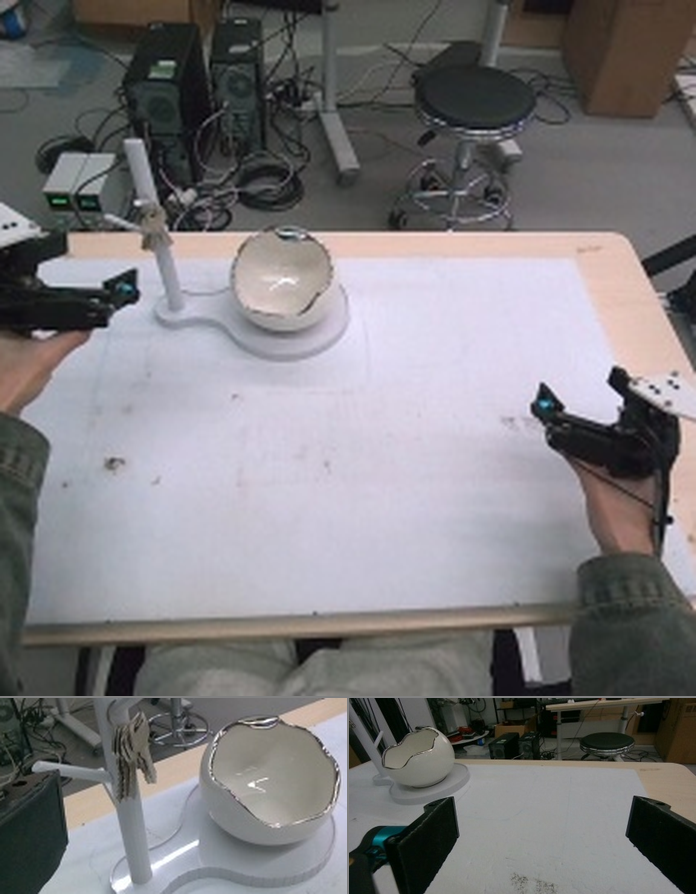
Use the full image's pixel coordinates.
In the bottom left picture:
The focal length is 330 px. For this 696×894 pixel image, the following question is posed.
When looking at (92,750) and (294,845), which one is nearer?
(294,845)

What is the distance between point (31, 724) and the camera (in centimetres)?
189.5

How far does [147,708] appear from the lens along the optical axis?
2013mm

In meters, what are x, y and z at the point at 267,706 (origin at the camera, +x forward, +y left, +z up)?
(1.972, -0.589, 0.559)

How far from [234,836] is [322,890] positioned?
9.6 centimetres

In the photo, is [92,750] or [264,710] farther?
[264,710]

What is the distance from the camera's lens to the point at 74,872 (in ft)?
1.122

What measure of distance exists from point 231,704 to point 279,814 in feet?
5.801

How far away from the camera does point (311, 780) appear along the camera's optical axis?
1.101 ft

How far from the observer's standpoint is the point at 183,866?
0.323 meters

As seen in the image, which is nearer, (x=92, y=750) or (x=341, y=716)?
(x=341, y=716)

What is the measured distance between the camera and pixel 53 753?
5.467 ft

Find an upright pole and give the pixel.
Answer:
(109, 698)

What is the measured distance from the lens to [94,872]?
341 mm

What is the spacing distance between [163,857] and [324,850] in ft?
0.533

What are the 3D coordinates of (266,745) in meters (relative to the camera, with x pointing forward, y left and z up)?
(0.354, -0.103, 0.056)

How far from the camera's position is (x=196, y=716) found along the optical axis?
1.635m

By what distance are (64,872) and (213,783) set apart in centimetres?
17.6
